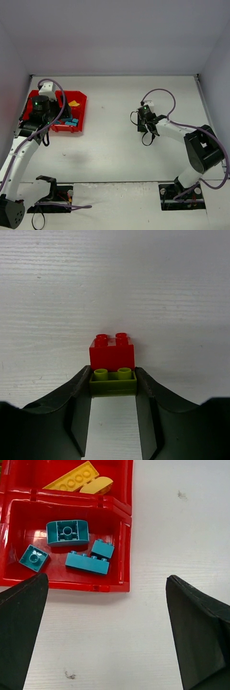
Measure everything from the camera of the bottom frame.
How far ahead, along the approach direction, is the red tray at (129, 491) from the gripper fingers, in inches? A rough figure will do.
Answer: 9 inches.
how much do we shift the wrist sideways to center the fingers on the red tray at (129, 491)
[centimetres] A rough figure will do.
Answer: Right by 3 centimetres.
